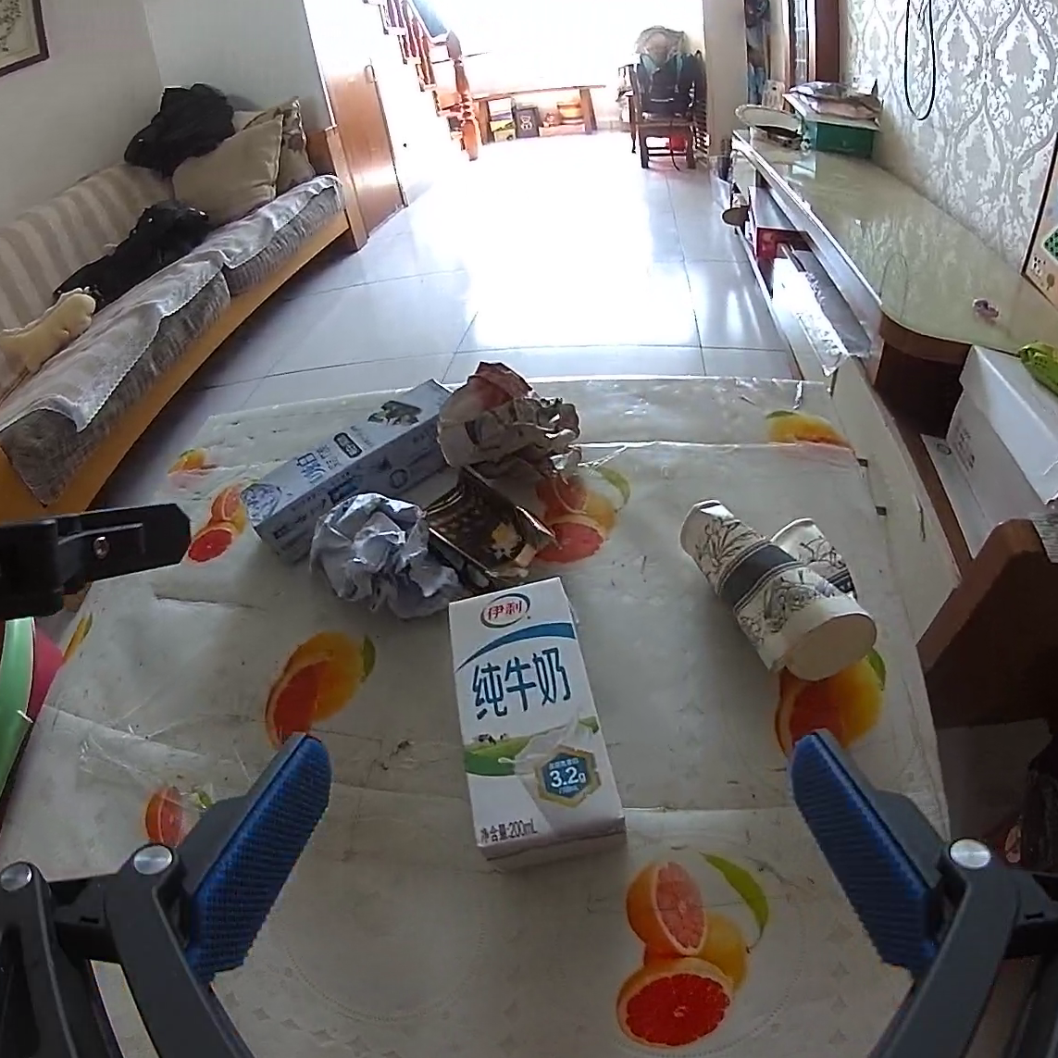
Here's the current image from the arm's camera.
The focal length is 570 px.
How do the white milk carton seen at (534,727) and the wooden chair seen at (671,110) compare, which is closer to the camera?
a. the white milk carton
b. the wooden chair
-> a. the white milk carton
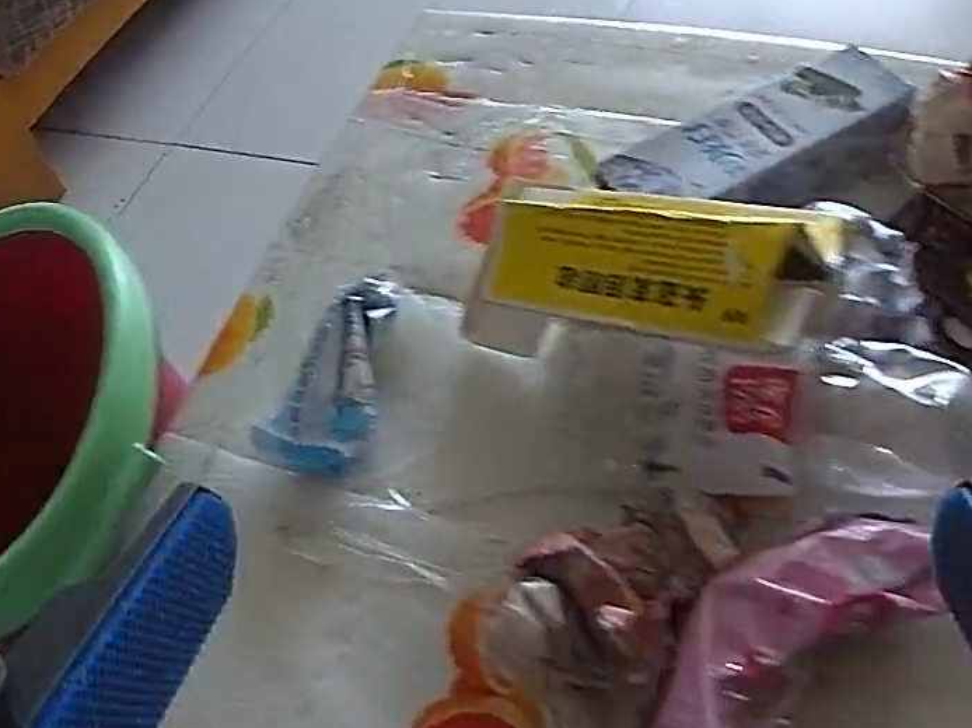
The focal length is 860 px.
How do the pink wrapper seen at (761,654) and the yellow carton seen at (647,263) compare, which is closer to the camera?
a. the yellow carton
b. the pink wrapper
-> b. the pink wrapper
